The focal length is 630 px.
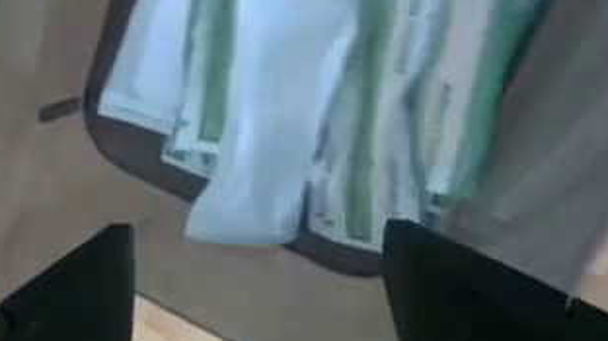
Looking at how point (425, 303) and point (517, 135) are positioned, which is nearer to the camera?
point (425, 303)

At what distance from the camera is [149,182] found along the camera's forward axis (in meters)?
0.204

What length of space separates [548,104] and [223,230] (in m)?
0.098

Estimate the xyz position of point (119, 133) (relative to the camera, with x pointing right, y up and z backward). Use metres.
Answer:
(-0.060, 0.012, -0.200)

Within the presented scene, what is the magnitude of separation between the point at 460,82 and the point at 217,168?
7.1 cm

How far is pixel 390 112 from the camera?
0.175 metres

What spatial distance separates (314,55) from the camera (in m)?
0.172

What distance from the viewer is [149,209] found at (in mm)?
209

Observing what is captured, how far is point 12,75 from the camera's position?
20.4 centimetres

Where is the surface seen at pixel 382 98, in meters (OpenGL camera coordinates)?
(0.020, 0.019, -0.174)

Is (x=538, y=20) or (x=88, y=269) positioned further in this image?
(x=538, y=20)

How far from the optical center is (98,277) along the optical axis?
81mm

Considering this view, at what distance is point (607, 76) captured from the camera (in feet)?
0.578

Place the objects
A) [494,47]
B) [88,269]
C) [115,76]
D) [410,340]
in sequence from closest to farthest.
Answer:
[88,269]
[410,340]
[494,47]
[115,76]

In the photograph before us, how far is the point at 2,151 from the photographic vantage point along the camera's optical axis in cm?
21.4

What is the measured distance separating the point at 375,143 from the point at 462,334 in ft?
0.312

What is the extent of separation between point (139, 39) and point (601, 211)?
0.454 feet

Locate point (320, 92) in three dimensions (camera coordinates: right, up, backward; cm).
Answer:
(0.4, 2.1, -17.5)

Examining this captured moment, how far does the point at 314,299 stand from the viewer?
0.210 metres

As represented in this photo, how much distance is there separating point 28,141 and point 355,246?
0.117 m

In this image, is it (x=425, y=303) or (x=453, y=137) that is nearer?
(x=425, y=303)

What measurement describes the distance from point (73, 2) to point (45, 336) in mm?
152

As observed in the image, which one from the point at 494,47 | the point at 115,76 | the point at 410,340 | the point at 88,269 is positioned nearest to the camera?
the point at 88,269
